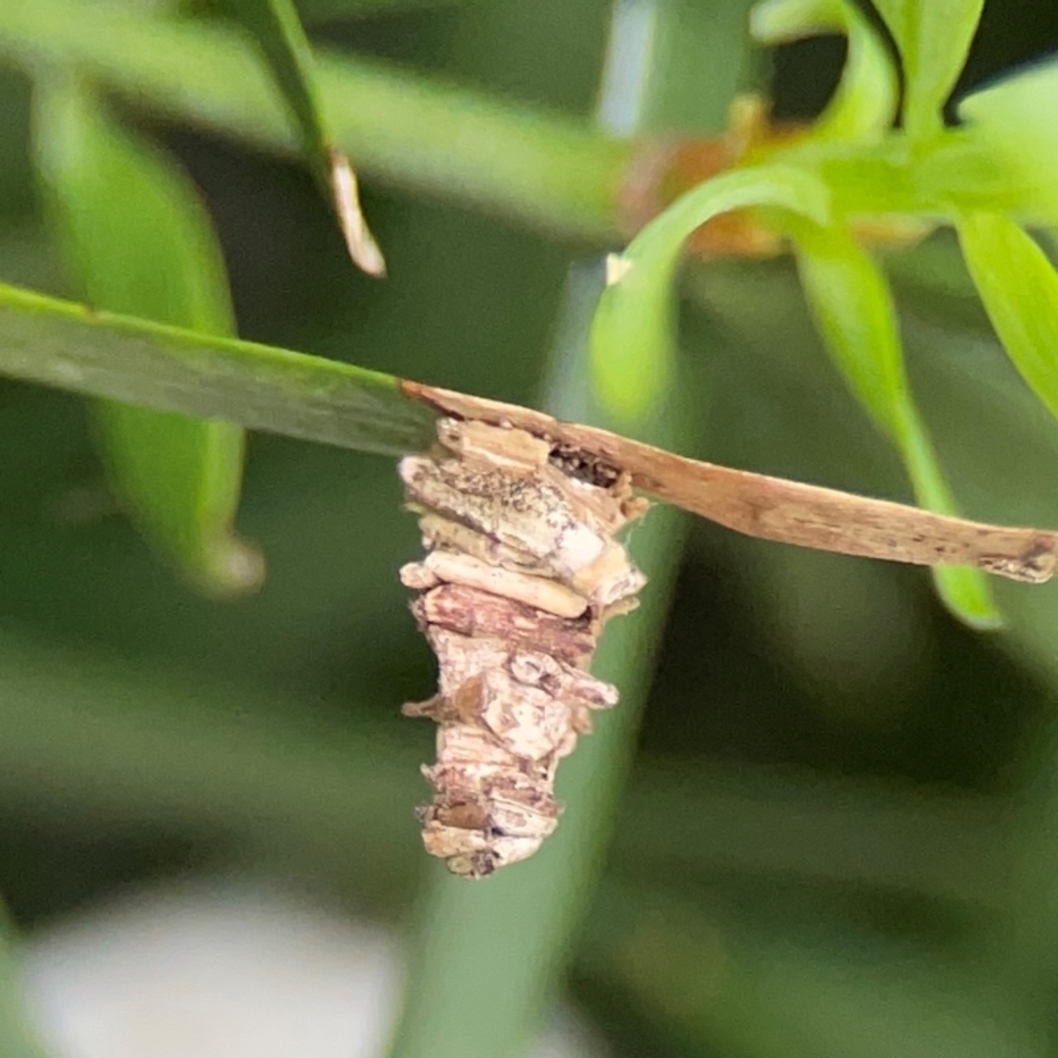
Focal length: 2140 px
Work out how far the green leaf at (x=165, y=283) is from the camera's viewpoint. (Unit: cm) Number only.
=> 7.4
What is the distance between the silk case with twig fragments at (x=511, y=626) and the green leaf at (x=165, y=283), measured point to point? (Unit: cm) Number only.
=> 2.4
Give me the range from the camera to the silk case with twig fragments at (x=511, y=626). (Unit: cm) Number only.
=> 5.6
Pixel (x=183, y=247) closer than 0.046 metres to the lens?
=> No.
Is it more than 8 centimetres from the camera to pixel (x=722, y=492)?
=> No.
